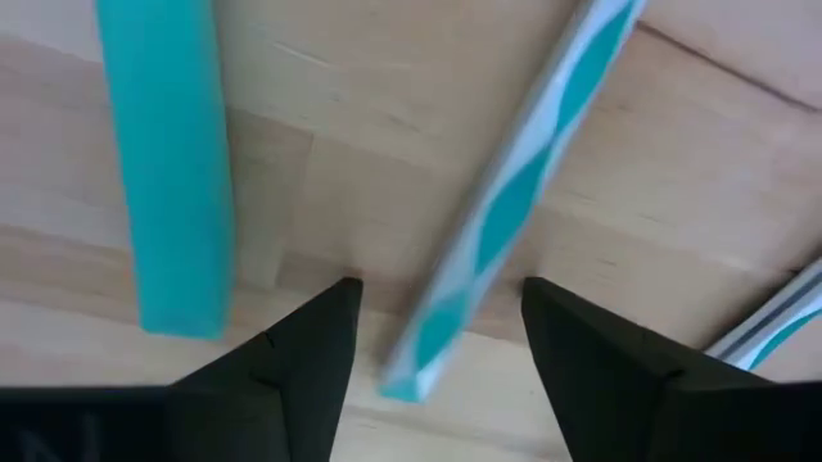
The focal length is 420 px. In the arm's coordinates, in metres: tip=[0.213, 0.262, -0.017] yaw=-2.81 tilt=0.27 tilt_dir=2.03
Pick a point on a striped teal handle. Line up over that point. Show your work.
Striped teal handle: pixel (520, 207)
Where the gripper would land: (447, 292)
Gap right in the image: about 0.016 m
Gap up in the image: about 0.025 m
Image right, in the arm's axes = (cos(yaw), sin(yaw)) = (cos(-2.81), sin(-2.81)) = (-0.946, -0.326)
Image up, in the arm's axes = (-sin(yaw), cos(yaw)) = (0.326, -0.946)
Move = gap right * image right + gap up * image up = 0.016 * (-0.946, -0.326) + 0.025 * (0.326, -0.946) = (-0.007, -0.029) m
Target = tip + move = (0.213, 0.262) + (-0.007, -0.029) = (0.206, 0.233) m
Distance to move = sqrt((-0.007)^2 + (-0.029)^2) = 0.030 m
Lined up to begin with (within 0.02 m)? 0.030 >= 0.02, so no
